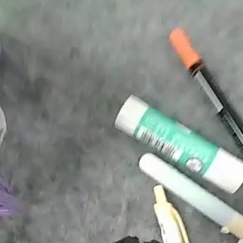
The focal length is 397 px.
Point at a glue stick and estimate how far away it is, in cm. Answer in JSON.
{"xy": [181, 145], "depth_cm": 22.6}
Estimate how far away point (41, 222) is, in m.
0.22
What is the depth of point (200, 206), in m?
0.23
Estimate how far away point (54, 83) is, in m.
0.24
